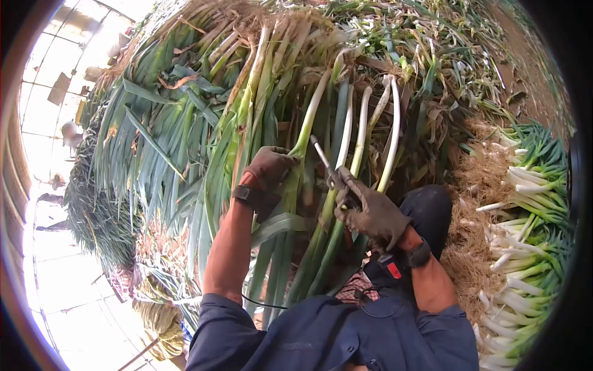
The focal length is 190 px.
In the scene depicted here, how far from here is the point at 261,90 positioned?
0.472m

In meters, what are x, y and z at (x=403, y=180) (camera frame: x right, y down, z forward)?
(0.493, -0.002, 0.742)

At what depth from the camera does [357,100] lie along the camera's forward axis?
1.782 feet

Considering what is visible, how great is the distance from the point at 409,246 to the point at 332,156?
1.038 ft

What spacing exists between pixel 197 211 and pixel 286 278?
1.101 ft

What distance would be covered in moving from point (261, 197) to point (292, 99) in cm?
37.7

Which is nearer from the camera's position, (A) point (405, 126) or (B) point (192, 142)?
(B) point (192, 142)

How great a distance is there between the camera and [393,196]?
75.3 centimetres

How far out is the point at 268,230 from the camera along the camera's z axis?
35.0cm

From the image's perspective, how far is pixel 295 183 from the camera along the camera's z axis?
43.4 cm

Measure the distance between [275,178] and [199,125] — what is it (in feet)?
1.032

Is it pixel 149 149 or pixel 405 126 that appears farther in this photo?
pixel 405 126

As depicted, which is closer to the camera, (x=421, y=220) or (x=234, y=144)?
(x=421, y=220)

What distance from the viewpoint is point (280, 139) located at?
0.543 m

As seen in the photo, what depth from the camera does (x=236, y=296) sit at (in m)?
0.275

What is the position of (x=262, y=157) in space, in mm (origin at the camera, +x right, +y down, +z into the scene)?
(-61, -47, 382)

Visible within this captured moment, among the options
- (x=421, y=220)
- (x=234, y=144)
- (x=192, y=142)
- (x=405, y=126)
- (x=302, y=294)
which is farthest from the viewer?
(x=405, y=126)

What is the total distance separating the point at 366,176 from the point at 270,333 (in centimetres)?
44.4

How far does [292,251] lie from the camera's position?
15.40 inches

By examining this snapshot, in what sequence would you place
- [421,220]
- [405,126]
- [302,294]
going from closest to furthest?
[421,220]
[302,294]
[405,126]

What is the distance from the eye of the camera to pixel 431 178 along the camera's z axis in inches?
27.63

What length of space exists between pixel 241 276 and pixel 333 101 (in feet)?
1.764

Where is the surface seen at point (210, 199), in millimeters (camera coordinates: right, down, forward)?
(-224, 50, 484)
